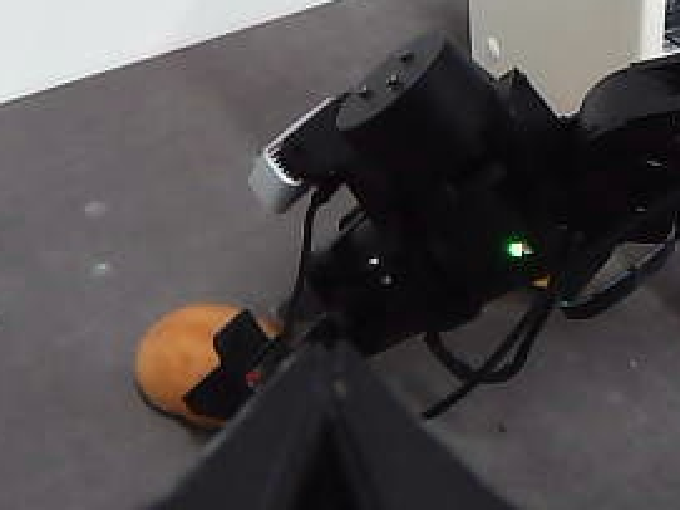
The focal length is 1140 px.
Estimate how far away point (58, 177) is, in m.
0.834
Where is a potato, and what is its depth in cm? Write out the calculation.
Pixel: (184, 358)
Edge pixels: (174, 414), (192, 305)
Size in the image = sqrt((192 - 174)**2 + (414 - 305)**2) = 110 px
Real size ~ 5.8 cm
Depth = focal length * real size / size in the image = 1140 * 5.8 / 110 = 60.1 cm
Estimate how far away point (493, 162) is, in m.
0.460
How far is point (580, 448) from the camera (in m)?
0.578
